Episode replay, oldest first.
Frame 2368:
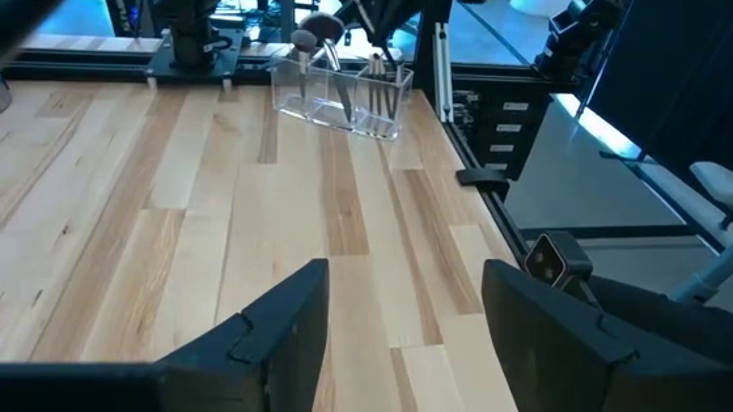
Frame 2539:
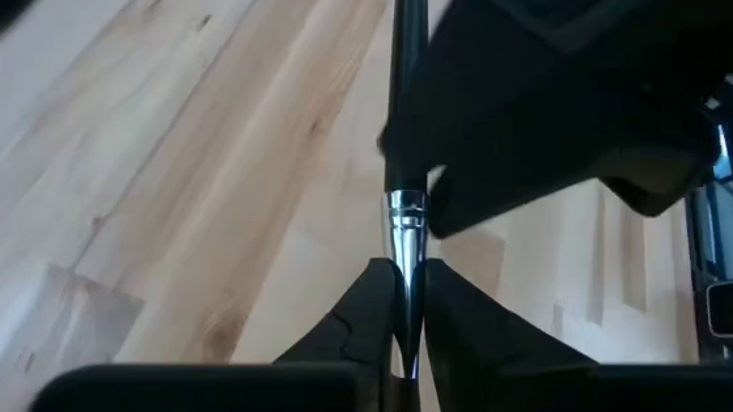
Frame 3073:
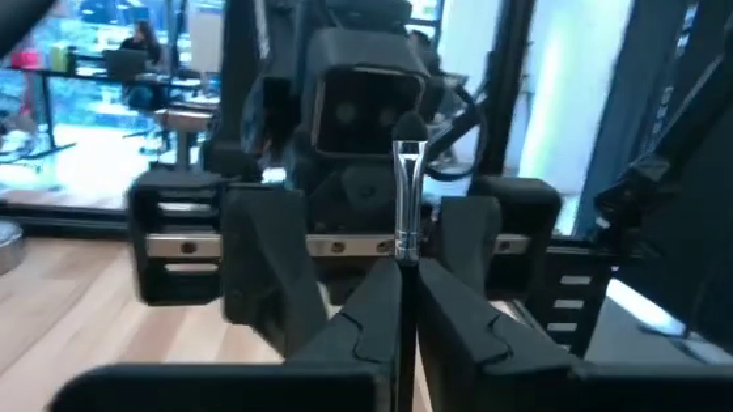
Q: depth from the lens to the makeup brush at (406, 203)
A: 10.2 cm
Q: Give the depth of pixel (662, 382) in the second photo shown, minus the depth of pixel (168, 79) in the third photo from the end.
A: -59.1 cm
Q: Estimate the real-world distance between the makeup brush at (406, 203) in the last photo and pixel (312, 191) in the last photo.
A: 8.7 cm
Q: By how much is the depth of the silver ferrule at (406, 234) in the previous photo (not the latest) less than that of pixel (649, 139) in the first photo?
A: 211.5 cm
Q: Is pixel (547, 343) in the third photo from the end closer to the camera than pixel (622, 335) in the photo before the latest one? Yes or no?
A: yes
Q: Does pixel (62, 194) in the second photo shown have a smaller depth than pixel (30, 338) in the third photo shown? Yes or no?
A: yes
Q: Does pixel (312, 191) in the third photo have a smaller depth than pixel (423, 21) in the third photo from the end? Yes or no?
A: yes
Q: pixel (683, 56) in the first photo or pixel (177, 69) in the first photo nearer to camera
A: pixel (177, 69) in the first photo
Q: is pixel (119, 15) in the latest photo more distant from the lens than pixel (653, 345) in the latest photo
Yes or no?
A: yes
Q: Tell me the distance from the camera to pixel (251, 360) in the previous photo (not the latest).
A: 19.5 cm
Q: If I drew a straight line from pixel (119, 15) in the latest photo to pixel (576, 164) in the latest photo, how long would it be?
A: 415.5 cm
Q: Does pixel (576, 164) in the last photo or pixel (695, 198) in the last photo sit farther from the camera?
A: pixel (576, 164) in the last photo
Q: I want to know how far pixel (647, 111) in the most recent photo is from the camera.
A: 223.7 cm
